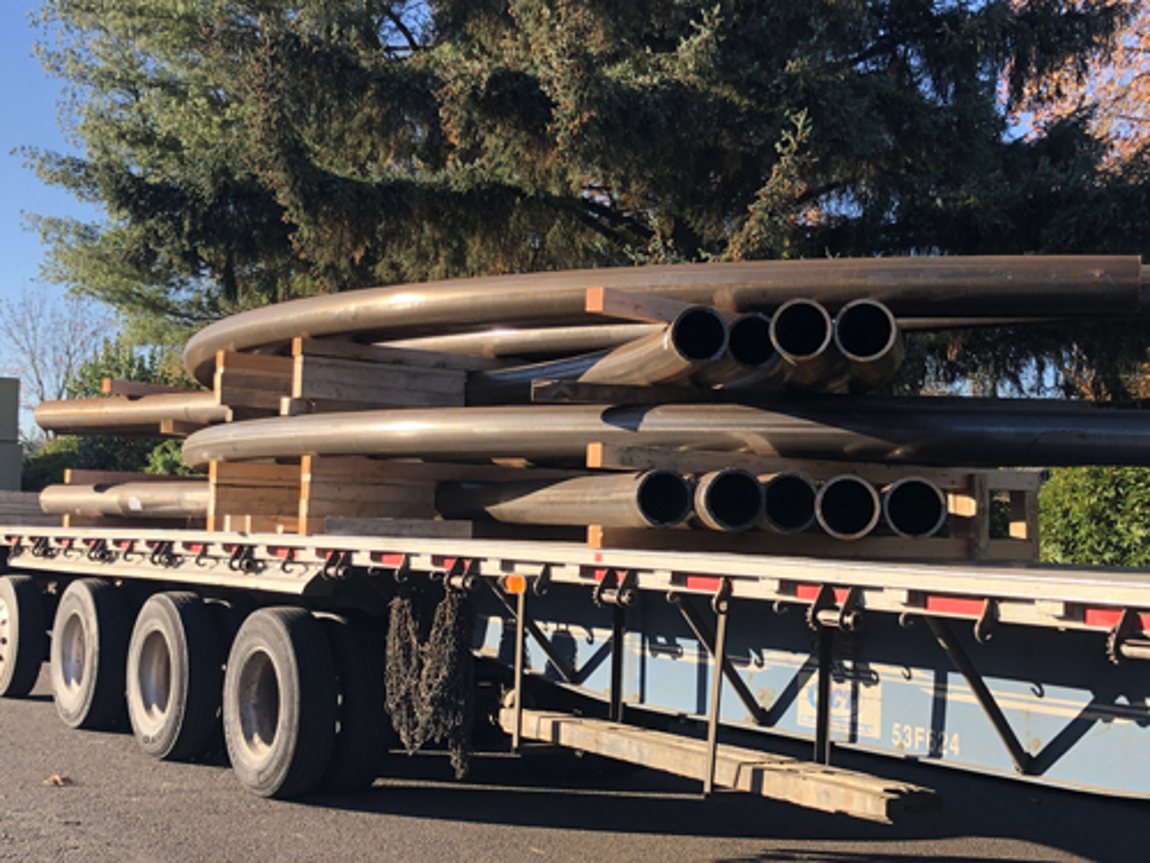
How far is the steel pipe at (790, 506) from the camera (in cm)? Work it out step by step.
Endpoints: (787, 472), (787, 533)
Real span ≈ 29.7 cm
Apparent span = 533 - 472 = 61 px
Focal length ≈ 1310 px
Depth = focal length · real span / apparent span = 1310 · 29.7 / 61 = 637.8 cm
